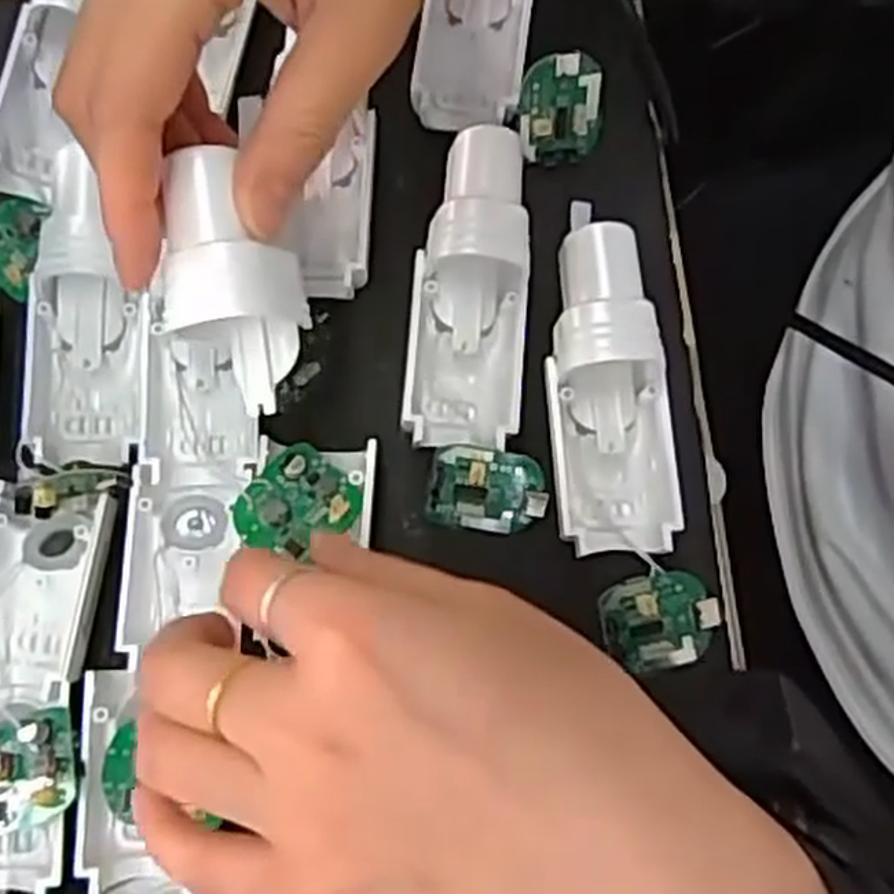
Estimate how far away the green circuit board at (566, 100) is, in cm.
32.5
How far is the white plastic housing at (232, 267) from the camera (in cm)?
25.0
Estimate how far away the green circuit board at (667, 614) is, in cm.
29.4
